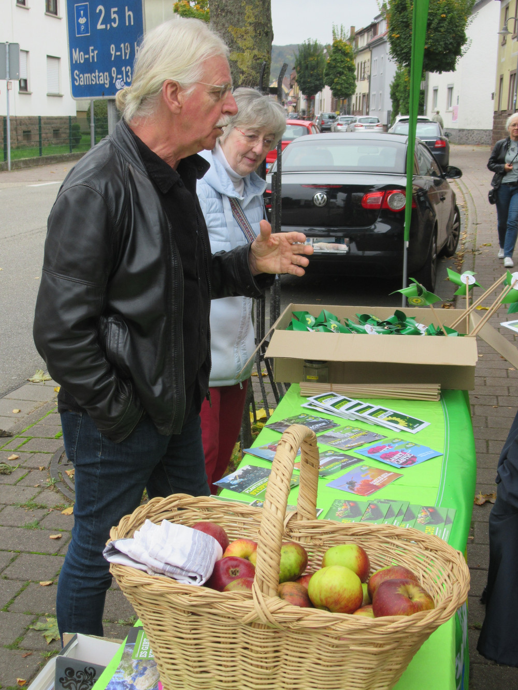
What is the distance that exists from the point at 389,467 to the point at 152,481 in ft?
2.51

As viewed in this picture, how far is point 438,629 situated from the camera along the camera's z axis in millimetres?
1455

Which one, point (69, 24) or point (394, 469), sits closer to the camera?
point (394, 469)

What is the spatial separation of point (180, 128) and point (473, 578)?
2206mm

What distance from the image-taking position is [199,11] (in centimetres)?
2391

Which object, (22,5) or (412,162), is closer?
(412,162)

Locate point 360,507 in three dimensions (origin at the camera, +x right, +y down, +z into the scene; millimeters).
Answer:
(284, 454, 1863)

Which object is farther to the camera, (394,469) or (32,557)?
(32,557)

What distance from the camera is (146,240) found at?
1.67 m

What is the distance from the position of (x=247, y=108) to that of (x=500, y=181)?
21.4 ft

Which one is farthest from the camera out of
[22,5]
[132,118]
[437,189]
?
[22,5]

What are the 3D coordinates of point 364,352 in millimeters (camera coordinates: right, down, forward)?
(406, 28, 2551)

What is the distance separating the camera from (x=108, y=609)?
2684 millimetres

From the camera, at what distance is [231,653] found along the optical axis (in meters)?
1.11

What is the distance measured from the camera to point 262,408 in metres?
4.68

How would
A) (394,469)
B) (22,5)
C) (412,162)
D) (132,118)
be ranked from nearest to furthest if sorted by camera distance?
(132,118), (394,469), (412,162), (22,5)

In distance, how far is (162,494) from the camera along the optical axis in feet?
6.91

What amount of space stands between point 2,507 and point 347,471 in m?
2.11

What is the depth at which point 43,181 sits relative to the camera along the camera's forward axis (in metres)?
18.2

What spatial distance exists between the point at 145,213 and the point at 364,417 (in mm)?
1230

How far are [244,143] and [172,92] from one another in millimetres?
930

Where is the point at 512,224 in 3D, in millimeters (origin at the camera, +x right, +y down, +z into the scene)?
(3102, -1480, 8156)

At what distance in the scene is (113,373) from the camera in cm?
170
